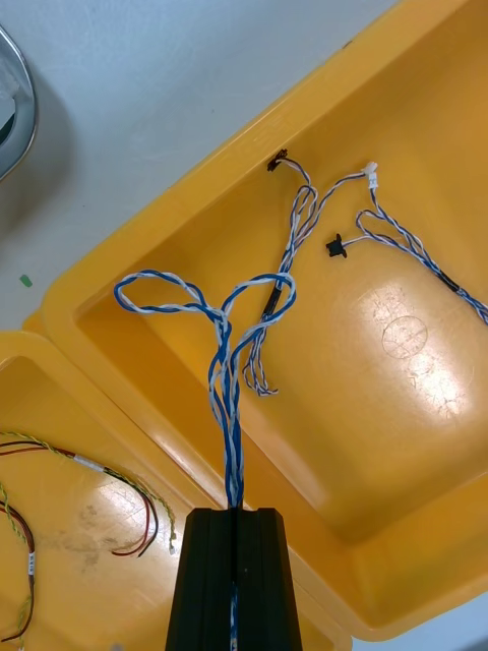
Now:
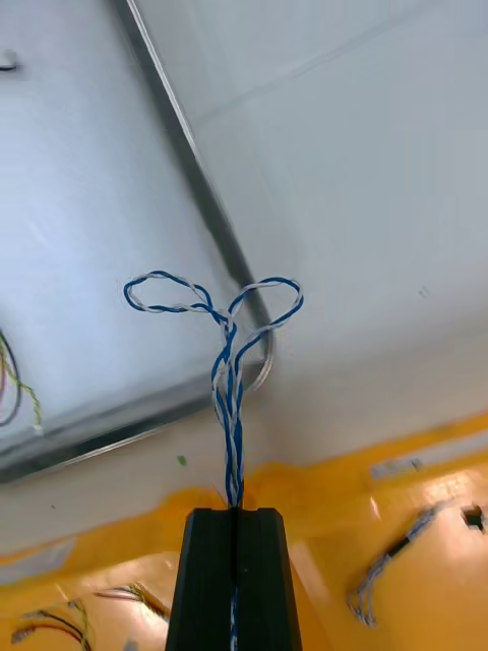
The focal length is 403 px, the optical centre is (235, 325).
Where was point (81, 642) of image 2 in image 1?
[5, 510]
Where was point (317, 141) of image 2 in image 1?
out of view
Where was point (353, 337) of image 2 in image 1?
[145, 72]
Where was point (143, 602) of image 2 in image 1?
[49, 449]
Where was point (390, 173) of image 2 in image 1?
out of view
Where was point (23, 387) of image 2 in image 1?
out of view
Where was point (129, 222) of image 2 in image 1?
out of view
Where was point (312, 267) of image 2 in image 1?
out of view
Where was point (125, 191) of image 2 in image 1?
out of view
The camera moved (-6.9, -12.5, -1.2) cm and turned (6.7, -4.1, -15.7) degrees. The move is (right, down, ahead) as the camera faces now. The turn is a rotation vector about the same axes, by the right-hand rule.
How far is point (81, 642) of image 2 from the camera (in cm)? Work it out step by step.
Same point in image 1: (5, 510)
Lens distortion: too large to triangulate
Estimated depth ≈ 32.1 cm
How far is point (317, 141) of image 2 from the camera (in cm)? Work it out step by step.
Same point in image 1: out of view, so can't triangulate
Estimated depth ≈ 22.0 cm
